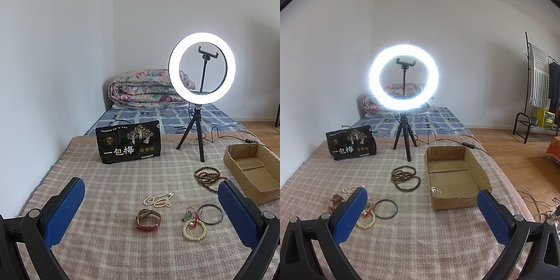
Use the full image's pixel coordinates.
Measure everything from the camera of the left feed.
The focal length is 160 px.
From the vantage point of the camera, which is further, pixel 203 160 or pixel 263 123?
pixel 263 123

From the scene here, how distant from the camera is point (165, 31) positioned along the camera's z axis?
1465 mm

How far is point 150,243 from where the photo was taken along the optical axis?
301 mm

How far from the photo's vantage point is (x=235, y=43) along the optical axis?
4.683 ft

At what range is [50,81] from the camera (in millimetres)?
559

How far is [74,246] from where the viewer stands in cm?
28.8

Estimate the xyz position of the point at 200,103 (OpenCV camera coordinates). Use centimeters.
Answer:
(21.8, -13.1, 54.1)

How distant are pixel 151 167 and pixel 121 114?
0.766 metres

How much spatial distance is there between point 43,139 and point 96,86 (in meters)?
0.722

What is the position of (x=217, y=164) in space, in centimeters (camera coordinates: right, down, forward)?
(28.8, 9.2, 54.4)

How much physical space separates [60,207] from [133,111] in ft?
4.130

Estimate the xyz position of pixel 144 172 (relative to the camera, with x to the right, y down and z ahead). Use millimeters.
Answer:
(17, 110, 543)

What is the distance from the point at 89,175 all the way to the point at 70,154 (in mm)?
199

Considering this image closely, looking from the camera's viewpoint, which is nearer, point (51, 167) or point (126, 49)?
point (51, 167)

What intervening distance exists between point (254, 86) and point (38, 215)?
2312 mm

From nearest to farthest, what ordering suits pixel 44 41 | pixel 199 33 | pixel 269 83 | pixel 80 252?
pixel 80 252
pixel 199 33
pixel 44 41
pixel 269 83

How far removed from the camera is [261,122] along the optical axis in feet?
5.787

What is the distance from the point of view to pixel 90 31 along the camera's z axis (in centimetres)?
89.5

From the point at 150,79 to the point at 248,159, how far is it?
0.978m

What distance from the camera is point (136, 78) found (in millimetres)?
1253

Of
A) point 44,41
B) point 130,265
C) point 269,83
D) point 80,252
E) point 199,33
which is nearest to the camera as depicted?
point 130,265

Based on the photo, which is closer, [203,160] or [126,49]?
[203,160]

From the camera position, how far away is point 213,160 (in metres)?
0.569
